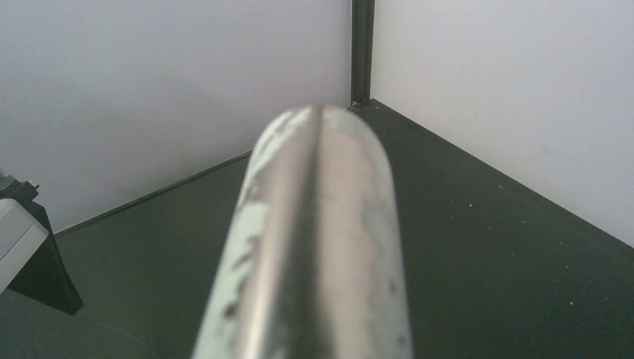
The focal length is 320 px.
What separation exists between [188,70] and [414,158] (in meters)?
0.369

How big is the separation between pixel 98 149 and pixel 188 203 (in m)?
0.159

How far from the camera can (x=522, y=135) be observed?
0.436 meters

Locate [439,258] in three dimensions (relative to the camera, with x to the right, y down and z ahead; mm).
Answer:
(145, 89, 369)

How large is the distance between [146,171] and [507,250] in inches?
20.98

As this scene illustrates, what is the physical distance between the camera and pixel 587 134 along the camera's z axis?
37.1 cm

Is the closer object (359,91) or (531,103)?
(531,103)

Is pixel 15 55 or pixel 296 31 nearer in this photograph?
pixel 15 55

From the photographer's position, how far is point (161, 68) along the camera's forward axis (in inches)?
18.15

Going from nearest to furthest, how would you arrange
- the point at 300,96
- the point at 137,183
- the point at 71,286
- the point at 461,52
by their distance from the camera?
the point at 71,286, the point at 461,52, the point at 137,183, the point at 300,96

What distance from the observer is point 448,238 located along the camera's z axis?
0.388 m

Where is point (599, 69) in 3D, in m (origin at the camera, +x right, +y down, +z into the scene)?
(0.300, -0.117, 0.336)

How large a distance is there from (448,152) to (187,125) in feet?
1.380

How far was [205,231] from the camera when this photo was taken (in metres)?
0.422

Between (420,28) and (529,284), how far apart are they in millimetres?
389

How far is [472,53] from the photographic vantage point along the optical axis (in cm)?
44.7

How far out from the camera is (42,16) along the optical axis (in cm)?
36.5

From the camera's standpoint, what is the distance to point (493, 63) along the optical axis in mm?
430

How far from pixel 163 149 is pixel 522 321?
532 mm

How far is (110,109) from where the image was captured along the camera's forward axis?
0.453 metres

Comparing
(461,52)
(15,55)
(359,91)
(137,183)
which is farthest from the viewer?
(359,91)

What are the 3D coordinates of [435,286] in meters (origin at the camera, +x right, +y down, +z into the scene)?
(0.130, 0.113, 0.344)

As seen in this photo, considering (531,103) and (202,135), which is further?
(202,135)
